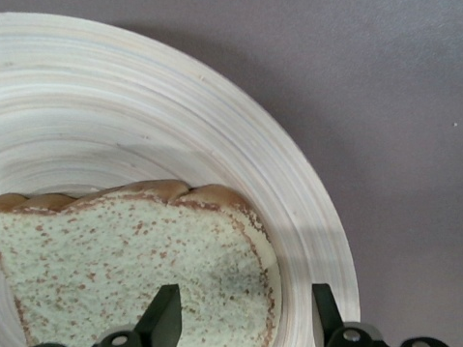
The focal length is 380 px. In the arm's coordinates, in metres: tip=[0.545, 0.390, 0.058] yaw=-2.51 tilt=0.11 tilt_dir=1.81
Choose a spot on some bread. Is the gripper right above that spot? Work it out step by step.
Bread: pixel (86, 262)
Going straight down, the gripper lands at: (249, 278)
Offset right in the image ≈ -0.079 m
Offset up in the image ≈ 0.009 m
Image right, in the arm's axes = (cos(yaw), sin(yaw)) = (cos(-2.51), sin(-2.51)) = (-0.807, -0.590)
Image up, in the arm's axes = (-sin(yaw), cos(yaw)) = (0.590, -0.807)
Move = offset right × image right + offset up × image up = -0.079 × (-0.807, -0.590) + 0.009 × (0.590, -0.807) = (0.069, 0.039) m
Goal = tip + move = (0.545, 0.390) + (0.069, 0.039) = (0.614, 0.429) m
Distance to move = √(0.069² + 0.039²) = 0.079 m
Lined up (within 0.02 m)? 0.079 ≥ 0.02, so no
